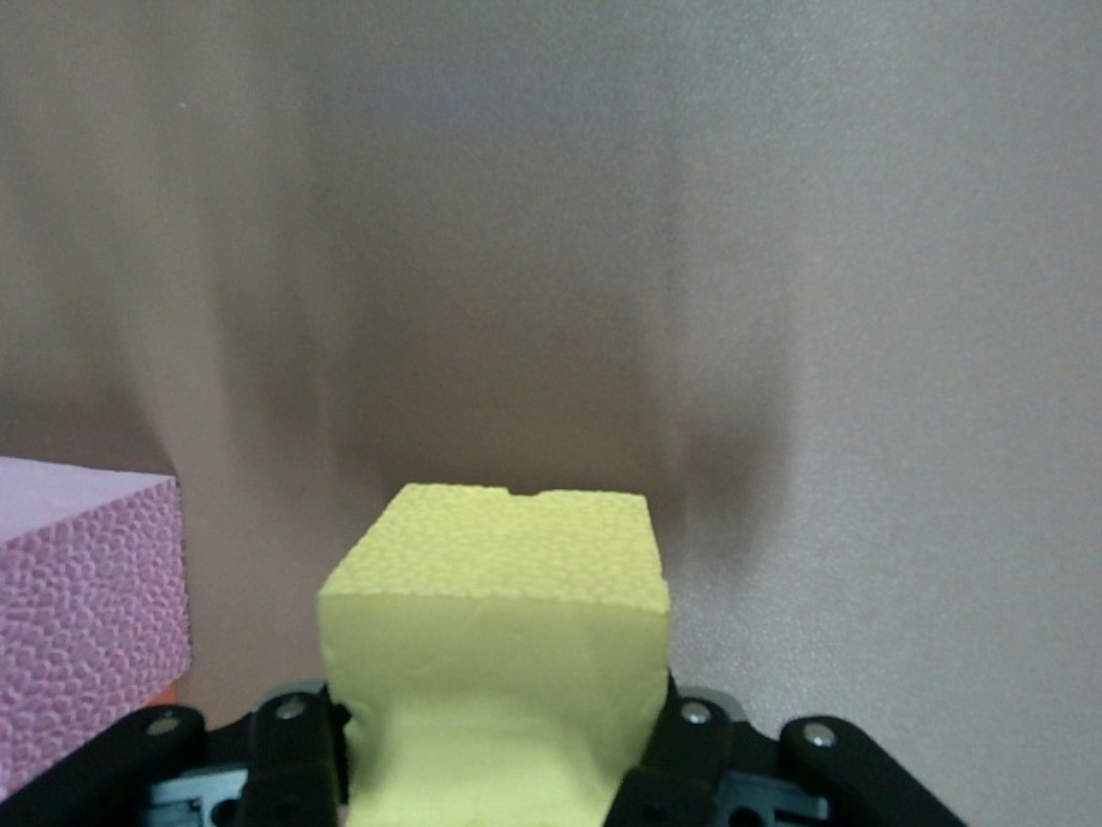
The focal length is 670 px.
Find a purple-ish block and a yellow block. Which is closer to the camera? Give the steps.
Purple-ish block: pixel (93, 598), depth: about 16.1 cm
Yellow block: pixel (495, 621), depth: about 11.0 cm
Depths: 11.0 < 16.1
Closer: yellow block
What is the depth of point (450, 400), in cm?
17.1
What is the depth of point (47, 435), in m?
0.192
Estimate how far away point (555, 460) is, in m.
0.170
